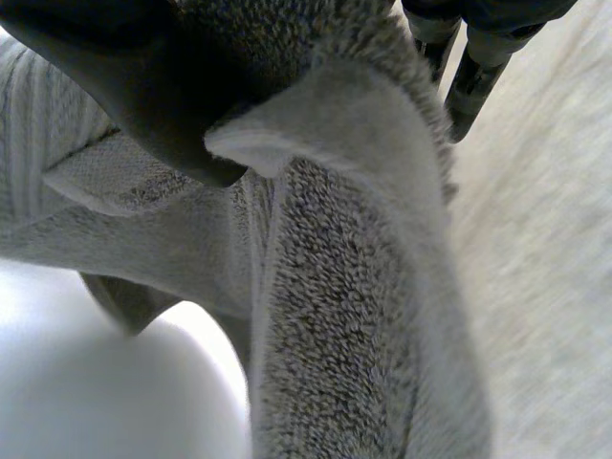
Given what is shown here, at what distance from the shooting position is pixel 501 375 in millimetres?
493

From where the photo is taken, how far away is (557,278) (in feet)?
1.613

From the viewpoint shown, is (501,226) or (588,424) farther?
(501,226)

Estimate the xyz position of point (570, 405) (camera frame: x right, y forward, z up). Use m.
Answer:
(0.315, 0.439, -0.211)

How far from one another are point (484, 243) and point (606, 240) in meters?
0.146

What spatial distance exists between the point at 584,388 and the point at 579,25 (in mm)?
544

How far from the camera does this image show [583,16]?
1.942ft

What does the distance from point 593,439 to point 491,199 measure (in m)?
0.327

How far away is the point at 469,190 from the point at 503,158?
71 millimetres

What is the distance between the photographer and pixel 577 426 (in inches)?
16.90

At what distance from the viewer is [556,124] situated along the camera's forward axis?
1.846ft

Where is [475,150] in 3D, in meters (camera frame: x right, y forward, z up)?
(0.291, 0.631, 0.128)

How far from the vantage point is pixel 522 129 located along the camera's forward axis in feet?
1.947

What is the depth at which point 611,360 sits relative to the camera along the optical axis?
1.413 ft

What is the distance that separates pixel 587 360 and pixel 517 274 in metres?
0.128

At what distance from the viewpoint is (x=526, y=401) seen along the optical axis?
467mm

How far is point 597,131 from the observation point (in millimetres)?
524

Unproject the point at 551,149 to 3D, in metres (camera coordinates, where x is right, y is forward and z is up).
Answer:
(0.369, 0.554, 0.114)

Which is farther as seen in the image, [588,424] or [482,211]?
[482,211]

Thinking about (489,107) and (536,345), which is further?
(489,107)

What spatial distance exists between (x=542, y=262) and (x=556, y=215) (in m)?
0.070
